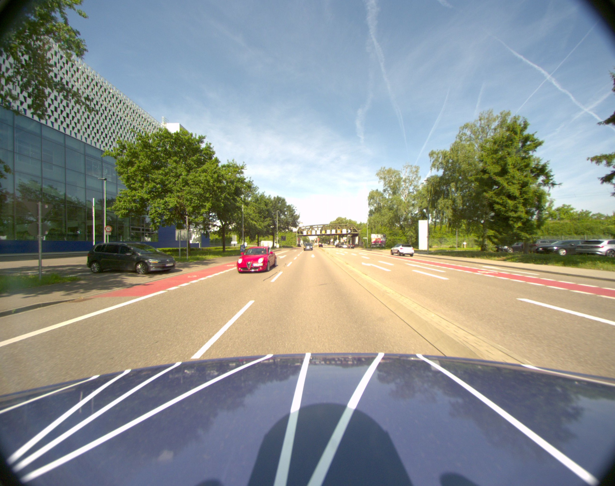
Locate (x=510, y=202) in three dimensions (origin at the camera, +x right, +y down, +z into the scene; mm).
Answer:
(16296, -3478, 17486)

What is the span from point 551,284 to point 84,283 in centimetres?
1982

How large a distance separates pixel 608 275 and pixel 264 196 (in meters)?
42.8

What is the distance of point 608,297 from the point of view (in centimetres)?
702

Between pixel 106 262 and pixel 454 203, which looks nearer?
pixel 106 262

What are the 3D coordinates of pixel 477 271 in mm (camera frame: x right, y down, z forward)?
(10322, 1588, 13169)

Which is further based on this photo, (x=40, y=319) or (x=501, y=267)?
(x=501, y=267)

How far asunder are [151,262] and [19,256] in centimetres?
2673

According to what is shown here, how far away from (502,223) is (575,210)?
9655 cm

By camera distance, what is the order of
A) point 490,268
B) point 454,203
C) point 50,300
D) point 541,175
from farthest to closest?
point 454,203, point 541,175, point 490,268, point 50,300

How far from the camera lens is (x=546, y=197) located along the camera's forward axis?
22099mm

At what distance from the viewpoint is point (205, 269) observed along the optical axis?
15.0 meters

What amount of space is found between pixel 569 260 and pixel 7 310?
26991 mm

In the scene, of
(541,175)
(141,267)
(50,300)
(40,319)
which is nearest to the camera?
(40,319)

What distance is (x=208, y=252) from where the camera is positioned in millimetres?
35606

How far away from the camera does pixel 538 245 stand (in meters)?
21.2

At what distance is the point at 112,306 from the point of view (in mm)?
6147

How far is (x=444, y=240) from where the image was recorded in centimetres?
5325

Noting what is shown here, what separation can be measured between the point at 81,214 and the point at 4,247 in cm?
3450

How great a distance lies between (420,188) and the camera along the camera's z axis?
45033 millimetres

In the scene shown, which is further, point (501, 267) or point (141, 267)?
point (501, 267)

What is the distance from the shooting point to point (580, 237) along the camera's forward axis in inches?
1620

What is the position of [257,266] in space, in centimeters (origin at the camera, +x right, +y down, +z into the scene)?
(-271, 113, 1140)
